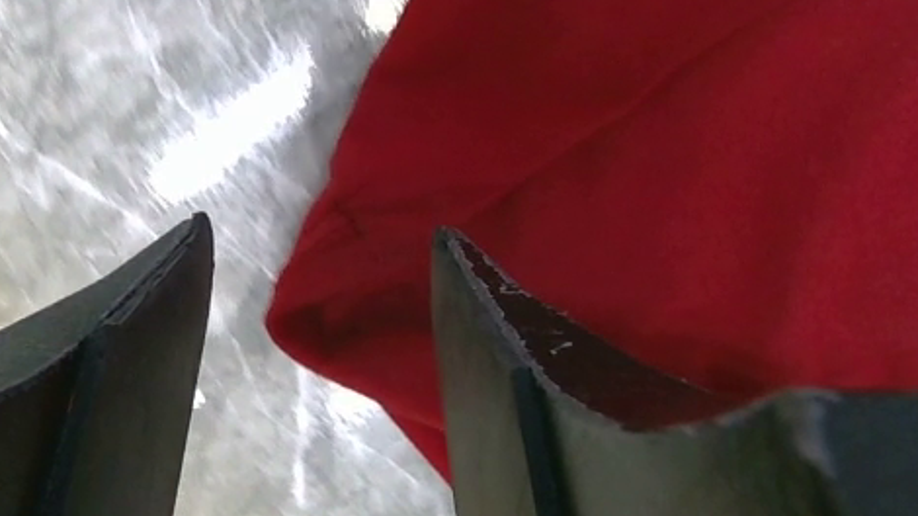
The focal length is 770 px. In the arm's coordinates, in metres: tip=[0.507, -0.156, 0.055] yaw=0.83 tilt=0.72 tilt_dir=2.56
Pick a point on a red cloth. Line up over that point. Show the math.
Red cloth: pixel (676, 69)
Going straight down, the gripper lands at: (337, 215)
Gap right in the picture ≈ 0.072 m
Gap up in the picture ≈ 0.034 m
Picture right, in the arm's axes = (cos(yaw), sin(yaw)) = (cos(0.83), sin(0.83)) = (0.675, 0.738)
Picture up, in the arm's axes = (-sin(yaw), cos(yaw)) = (-0.738, 0.675)
Move = gap right * picture right + gap up * picture up = 0.072 * (0.675, 0.738) + 0.034 * (-0.738, 0.675) = (0.024, 0.076) m
Target = tip + move = (0.507, -0.156) + (0.024, 0.076) = (0.531, -0.080) m
Distance to move = sqrt(0.024^2 + 0.076^2) = 0.080 m
Lined up to begin with (within 0.02 m)? 0.080 >= 0.02, so no
